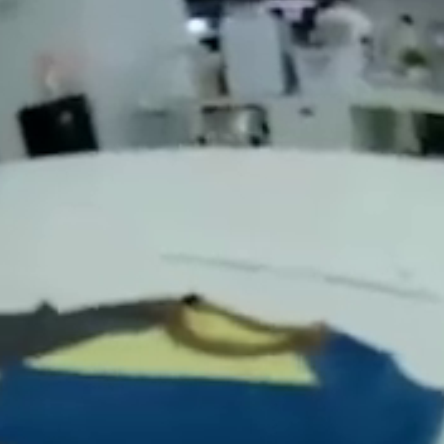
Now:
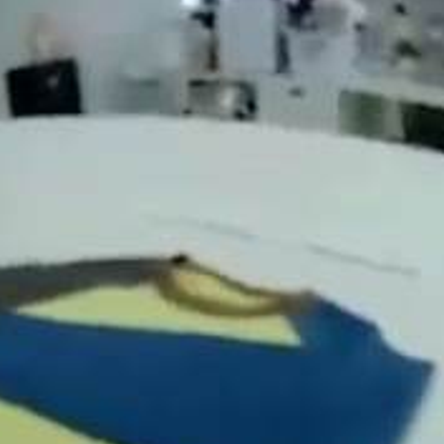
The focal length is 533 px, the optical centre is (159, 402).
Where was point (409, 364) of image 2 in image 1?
[427, 394]
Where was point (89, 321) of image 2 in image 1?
[100, 370]
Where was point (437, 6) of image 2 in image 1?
[439, 11]
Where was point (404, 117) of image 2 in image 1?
[417, 127]
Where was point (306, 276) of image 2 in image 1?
[319, 306]
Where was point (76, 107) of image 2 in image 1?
[91, 142]
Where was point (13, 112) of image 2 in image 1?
[29, 151]
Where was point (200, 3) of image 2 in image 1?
[205, 28]
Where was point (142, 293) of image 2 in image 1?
[153, 338]
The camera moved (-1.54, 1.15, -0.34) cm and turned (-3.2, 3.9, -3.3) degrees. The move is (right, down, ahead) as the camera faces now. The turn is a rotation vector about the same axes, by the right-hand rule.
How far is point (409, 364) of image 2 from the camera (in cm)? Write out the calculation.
Match in image 1: (427, 394)
Lens distortion: too large to triangulate
Estimated depth ≈ 31.9 cm
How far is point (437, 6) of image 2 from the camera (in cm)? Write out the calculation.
Match in image 1: (439, 11)
Lens distortion: too large to triangulate
Estimated depth ≈ 418.1 cm
